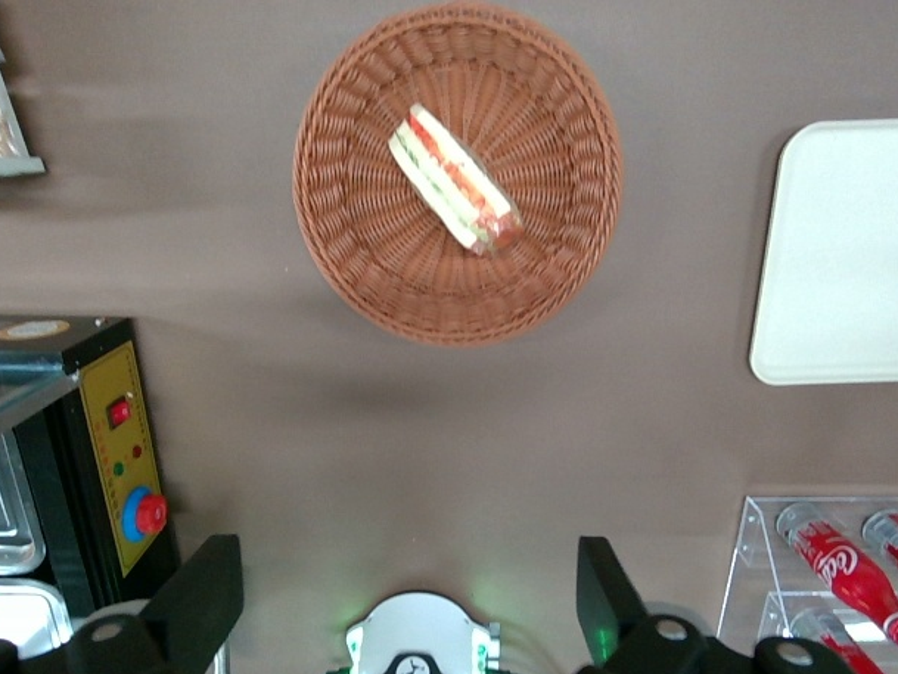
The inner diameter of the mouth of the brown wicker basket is 10.8 in.
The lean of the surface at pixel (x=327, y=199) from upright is 32°.
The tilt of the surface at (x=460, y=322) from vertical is 38°.
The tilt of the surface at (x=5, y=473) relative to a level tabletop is 11°.
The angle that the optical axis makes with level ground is 72°.
